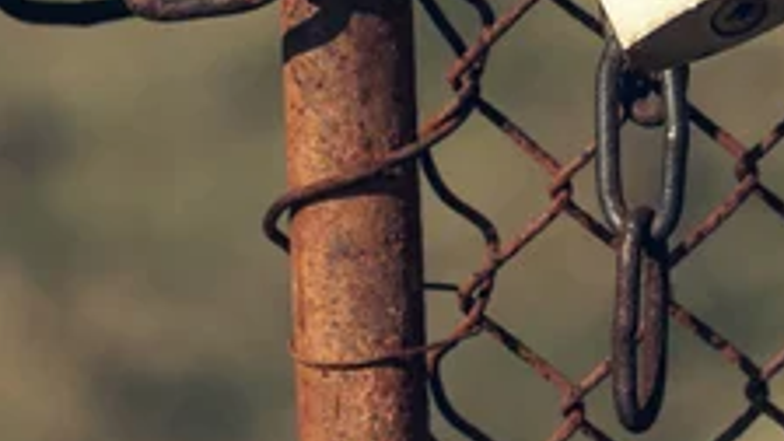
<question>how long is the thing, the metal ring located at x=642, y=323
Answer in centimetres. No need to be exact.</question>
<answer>5</answer>
